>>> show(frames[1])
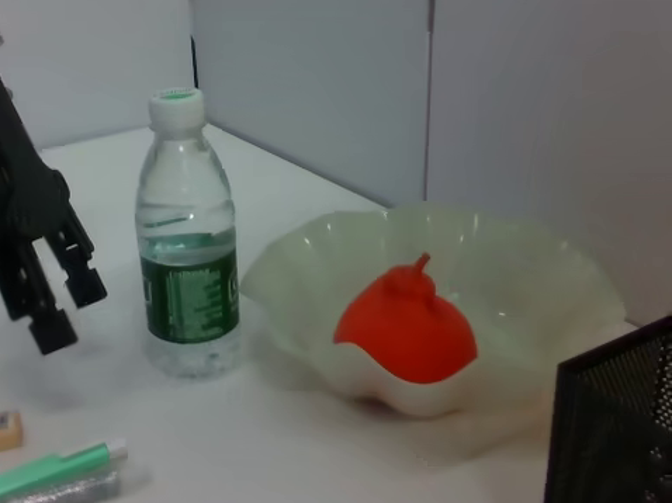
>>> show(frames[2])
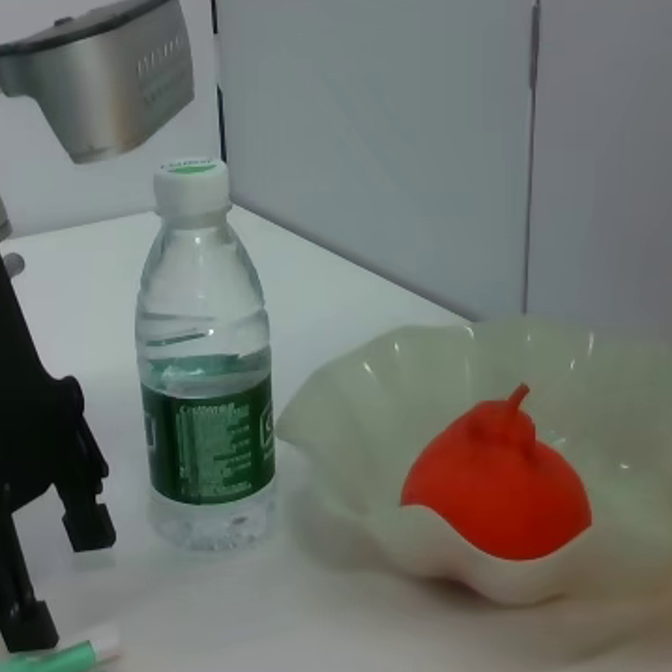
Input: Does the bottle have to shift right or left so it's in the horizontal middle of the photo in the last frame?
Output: right
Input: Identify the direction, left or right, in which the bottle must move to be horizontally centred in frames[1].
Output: right
